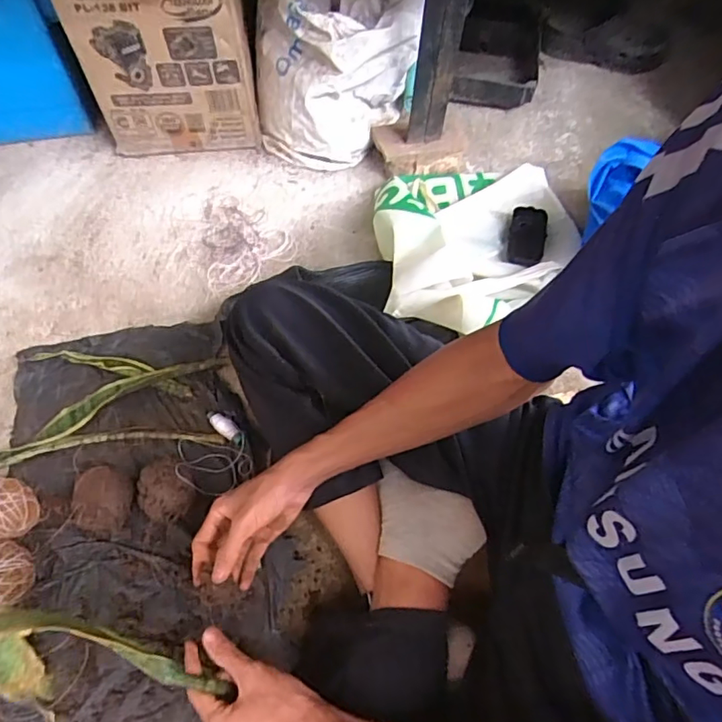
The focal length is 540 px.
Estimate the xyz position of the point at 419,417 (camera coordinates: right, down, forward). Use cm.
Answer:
(5.4, 5.2, 49.6)

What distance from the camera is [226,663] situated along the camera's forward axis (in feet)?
1.493

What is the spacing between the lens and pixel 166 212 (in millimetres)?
864

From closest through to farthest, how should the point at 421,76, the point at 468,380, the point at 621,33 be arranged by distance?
the point at 468,380 < the point at 421,76 < the point at 621,33

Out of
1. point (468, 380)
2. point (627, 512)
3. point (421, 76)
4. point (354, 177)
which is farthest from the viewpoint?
point (354, 177)

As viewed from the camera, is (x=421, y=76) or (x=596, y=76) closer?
(x=421, y=76)

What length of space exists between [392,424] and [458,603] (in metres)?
0.189

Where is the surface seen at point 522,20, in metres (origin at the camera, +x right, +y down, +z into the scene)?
(0.306, -0.648, 1.023)

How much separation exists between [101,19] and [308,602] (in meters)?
0.800

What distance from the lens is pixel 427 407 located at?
1.612 ft

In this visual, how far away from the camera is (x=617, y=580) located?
379 mm

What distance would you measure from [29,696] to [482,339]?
20.69 inches

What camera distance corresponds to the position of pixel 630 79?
40.18 inches

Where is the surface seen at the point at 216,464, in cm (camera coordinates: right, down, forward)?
(-17.4, 12.6, 65.0)

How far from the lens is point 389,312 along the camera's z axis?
64.3 cm

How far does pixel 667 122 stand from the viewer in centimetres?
98.4

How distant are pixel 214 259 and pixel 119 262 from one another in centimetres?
14.7

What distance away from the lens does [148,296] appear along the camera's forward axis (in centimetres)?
78.2

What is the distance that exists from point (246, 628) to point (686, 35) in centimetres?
121.5

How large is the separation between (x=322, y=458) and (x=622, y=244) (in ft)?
1.052

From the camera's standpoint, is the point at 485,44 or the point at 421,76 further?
the point at 485,44

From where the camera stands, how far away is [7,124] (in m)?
0.926

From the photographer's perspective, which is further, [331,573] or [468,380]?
[331,573]
